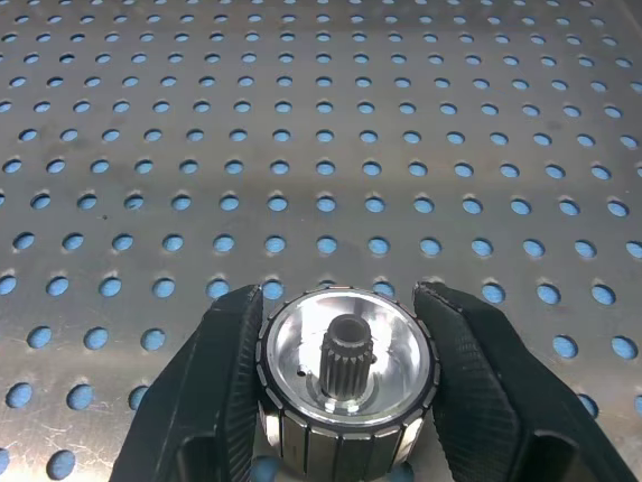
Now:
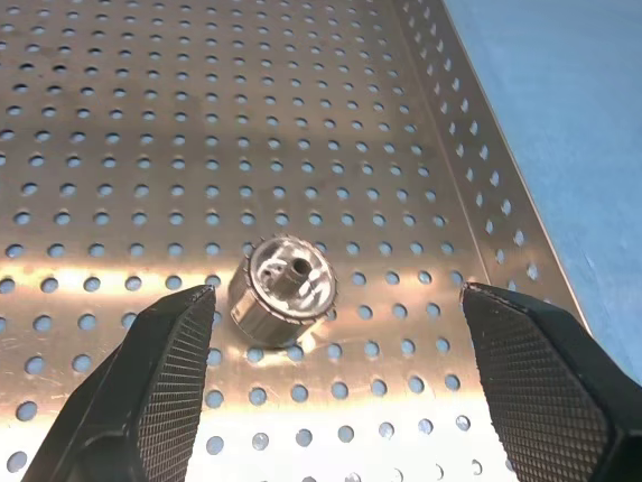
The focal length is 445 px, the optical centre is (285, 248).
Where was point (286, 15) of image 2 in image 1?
[436, 55]
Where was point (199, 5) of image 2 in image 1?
[307, 52]
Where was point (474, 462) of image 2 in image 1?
out of view
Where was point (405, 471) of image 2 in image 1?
out of view
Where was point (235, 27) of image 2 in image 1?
[362, 81]
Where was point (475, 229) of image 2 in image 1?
out of view
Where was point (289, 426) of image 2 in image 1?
out of view
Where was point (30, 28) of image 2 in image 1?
[71, 108]
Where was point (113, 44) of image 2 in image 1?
[183, 123]
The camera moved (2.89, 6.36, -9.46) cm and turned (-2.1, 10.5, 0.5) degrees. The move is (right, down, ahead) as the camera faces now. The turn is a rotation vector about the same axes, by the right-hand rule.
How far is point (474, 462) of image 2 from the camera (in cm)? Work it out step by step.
In image 1: out of view, so can't triangulate
Depth by eye ≈ 17.0 cm
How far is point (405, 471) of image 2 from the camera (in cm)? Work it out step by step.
In image 1: out of view, so can't triangulate
Depth by eye ≈ 16.4 cm
